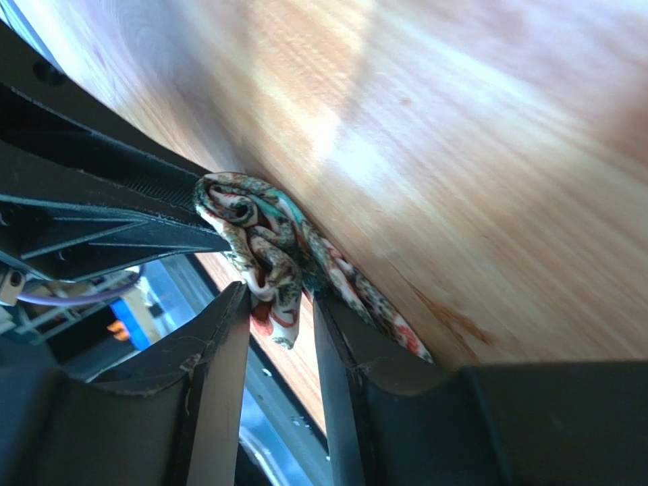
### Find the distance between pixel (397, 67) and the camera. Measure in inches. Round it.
Looks like 3 in.

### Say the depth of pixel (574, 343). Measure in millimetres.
Maybe 81 mm.

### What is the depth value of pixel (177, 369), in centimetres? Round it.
7 cm.

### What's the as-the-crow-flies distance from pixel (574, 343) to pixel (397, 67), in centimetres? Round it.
It's about 6 cm.

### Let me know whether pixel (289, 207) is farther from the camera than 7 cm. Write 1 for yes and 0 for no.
1

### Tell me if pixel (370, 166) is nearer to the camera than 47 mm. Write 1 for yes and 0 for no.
0

